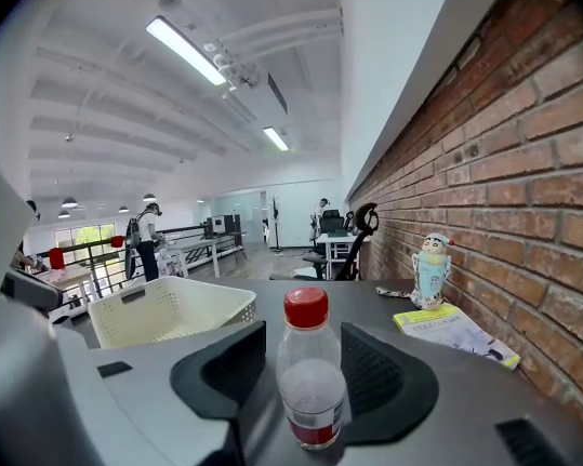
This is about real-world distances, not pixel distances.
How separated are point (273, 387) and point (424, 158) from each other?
86.9 centimetres

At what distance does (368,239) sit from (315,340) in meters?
1.87

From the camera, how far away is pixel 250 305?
274mm

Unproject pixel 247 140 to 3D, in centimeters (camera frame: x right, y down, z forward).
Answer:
(-136.2, -282.1, 458.8)

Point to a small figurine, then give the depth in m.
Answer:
(431, 271), 0.347 m

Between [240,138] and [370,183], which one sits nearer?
[370,183]

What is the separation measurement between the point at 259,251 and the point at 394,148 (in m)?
5.00

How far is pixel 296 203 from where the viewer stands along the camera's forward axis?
511.5cm

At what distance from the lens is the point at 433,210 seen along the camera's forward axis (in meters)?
0.49

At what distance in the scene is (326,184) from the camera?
4810 mm

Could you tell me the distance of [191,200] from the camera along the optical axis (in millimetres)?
5596

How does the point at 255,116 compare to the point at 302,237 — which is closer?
the point at 255,116

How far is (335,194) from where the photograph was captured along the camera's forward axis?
187.46 inches

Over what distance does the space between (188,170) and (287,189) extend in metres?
3.89

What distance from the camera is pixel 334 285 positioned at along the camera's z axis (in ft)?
2.03

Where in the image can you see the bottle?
(312,384)

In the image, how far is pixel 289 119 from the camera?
3222 millimetres

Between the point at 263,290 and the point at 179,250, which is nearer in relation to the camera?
the point at 263,290

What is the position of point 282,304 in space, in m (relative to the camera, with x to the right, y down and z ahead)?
(-0.031, 0.238, 0.517)
